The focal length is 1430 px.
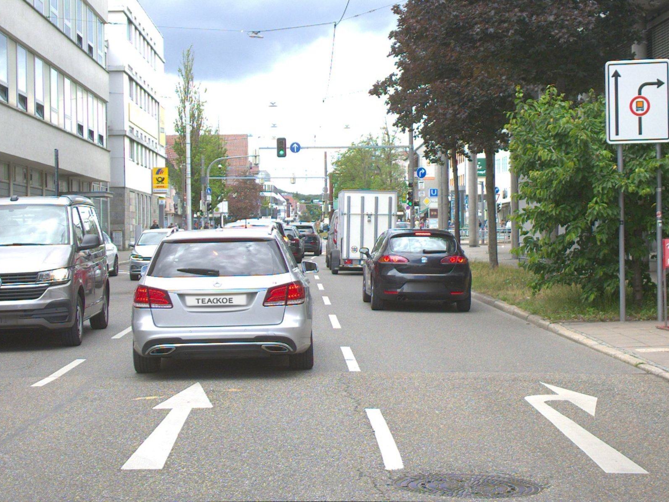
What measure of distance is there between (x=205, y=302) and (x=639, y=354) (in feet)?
18.5

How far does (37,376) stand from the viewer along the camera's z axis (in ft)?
48.6

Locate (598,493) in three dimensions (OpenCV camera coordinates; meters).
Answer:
(1.51, 1.37, 8.21)

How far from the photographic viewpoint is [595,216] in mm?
20957

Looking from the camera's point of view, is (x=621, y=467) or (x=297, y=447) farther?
(x=297, y=447)

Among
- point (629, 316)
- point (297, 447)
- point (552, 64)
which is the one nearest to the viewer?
point (297, 447)

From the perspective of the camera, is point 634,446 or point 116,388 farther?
point 116,388

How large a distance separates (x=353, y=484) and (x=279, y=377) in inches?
235

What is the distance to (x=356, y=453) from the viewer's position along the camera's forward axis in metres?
9.43

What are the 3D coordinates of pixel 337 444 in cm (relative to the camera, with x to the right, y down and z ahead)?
(2, 131, 978)

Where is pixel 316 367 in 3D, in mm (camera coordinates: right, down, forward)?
(-178, 1165, 14373)

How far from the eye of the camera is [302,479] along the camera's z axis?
27.9 ft

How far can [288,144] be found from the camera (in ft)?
250

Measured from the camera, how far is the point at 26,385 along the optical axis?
13.8 m

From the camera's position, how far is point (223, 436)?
401 inches

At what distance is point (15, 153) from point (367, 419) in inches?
1501

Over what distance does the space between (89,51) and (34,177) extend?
32.0 feet

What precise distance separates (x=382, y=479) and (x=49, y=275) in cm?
1047

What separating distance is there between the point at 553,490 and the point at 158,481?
231 cm

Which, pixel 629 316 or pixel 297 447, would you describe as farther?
pixel 629 316

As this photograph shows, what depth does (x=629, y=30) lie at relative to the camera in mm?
27294

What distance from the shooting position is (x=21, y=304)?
17.9 metres

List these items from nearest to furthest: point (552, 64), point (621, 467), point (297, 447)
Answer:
1. point (621, 467)
2. point (297, 447)
3. point (552, 64)
